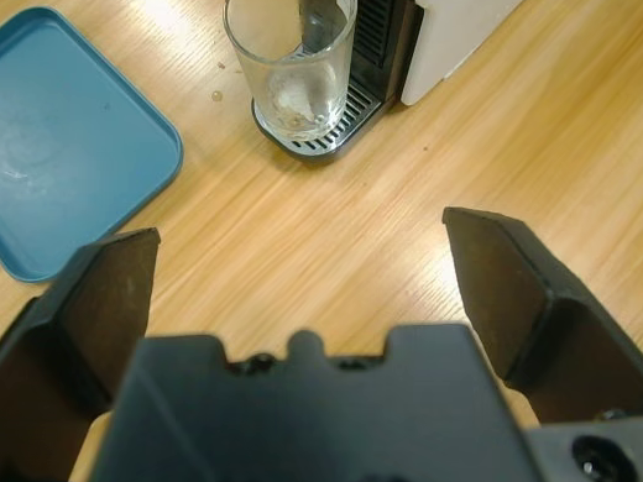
What is the distance between pixel x=458, y=150 and the blue tray at x=36, y=140, measured point to point?
35.2 cm
Tell me the distance between pixel x=385, y=71 and pixel x=302, y=146.
7.4 cm
Checking: how far is the blue tray at x=36, y=140 from my camera right now?
30.6 cm
Find the real distance, not the image one, between pixel x=367, y=153 and pixel x=604, y=22.
23.4 cm
distance from camera to pixel x=152, y=124?
30.7 cm
What's the distance from my viewpoint to pixel x=604, y=22?
32.3 cm
Camera-wise, pixel x=367, y=153 or pixel x=385, y=71, which is closer?
Pixel x=385, y=71
How far into the scene is pixel x=458, y=150, counting from the camera?
29.6 cm
